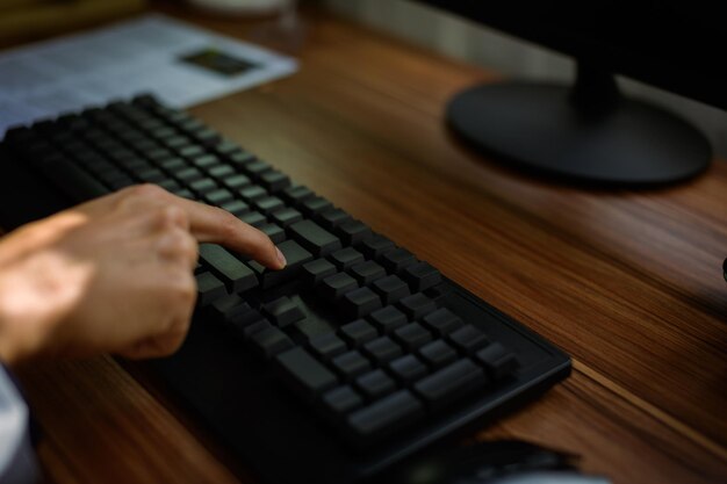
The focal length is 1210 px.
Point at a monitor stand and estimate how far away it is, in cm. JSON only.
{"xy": [580, 131], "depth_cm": 87.3}
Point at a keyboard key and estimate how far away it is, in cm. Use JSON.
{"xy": [384, 416], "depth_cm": 56.0}
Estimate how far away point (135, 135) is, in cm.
81.2
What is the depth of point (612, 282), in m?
0.712
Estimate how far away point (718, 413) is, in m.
0.611
